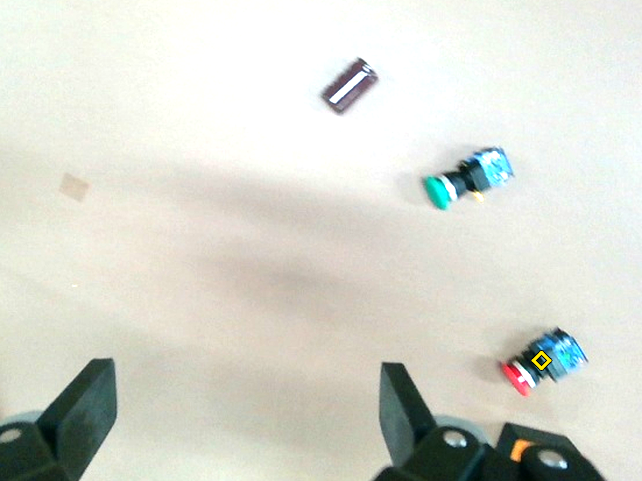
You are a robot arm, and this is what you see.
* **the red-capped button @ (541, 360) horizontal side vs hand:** right
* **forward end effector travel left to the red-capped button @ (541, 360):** 30.0 cm
